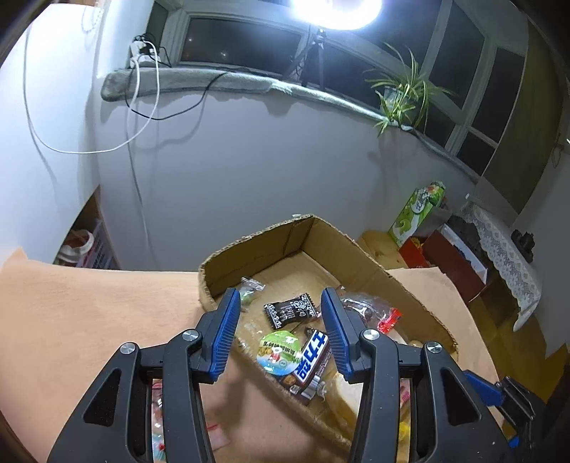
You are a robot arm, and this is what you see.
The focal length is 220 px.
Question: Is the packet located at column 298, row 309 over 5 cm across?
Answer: no

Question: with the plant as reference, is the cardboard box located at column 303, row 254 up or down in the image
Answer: down

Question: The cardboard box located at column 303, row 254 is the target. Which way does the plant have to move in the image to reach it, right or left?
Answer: left

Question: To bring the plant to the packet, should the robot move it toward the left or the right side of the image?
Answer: left

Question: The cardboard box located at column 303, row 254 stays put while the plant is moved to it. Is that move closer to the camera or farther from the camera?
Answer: closer

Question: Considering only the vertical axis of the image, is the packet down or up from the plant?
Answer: down

